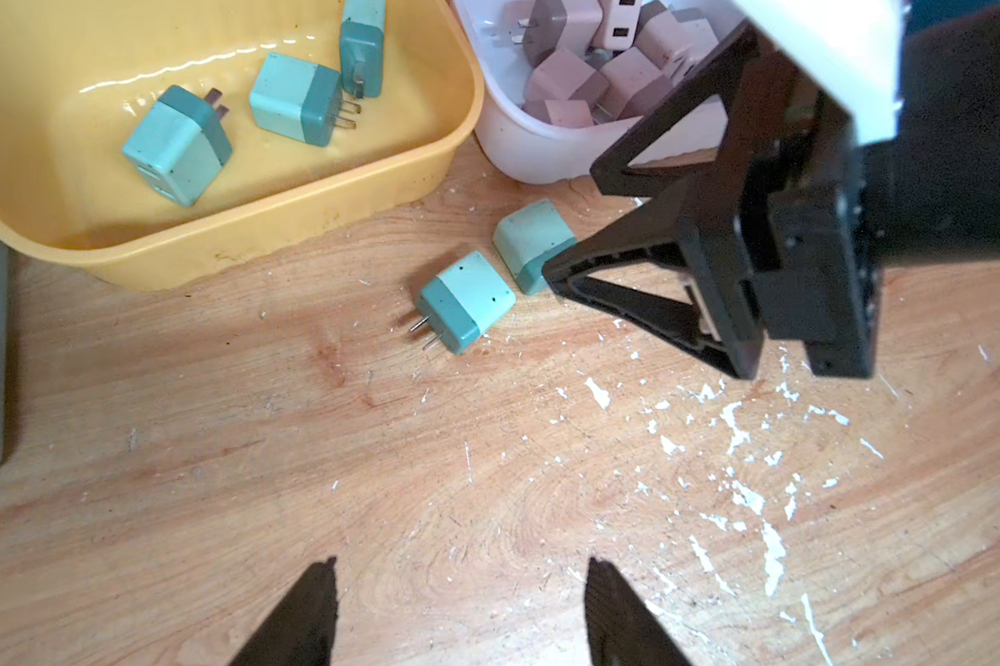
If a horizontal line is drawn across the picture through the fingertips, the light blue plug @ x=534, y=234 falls above it.
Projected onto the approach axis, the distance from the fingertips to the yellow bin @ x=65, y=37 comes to 226 mm.
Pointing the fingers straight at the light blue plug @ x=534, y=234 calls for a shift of 49 mm right and 15 mm up.
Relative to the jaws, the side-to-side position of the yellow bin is 217 mm left.
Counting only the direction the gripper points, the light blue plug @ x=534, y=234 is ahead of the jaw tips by 209 mm.
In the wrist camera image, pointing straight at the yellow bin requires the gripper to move up.
